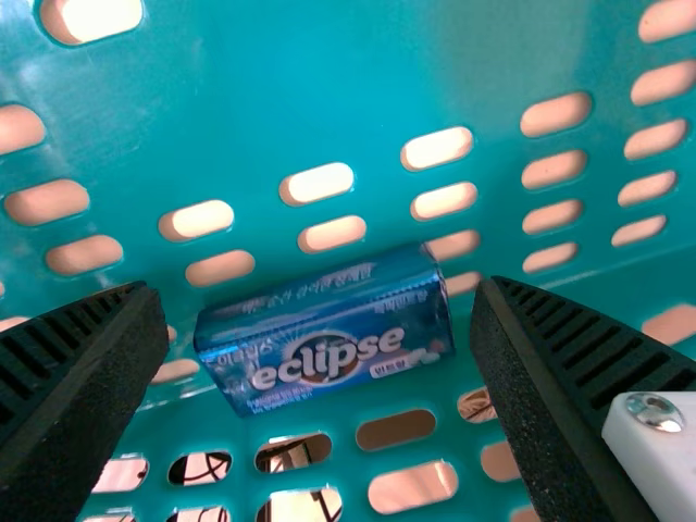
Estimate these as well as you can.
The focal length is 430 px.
Input: What is the real-world size of the small blue box at its longest in inches? Round it. Reply in plain English.
Output: It comes to about 3 inches.
Input: Does the small blue box surpass 3 inches in width? (Y/N)
Output: N
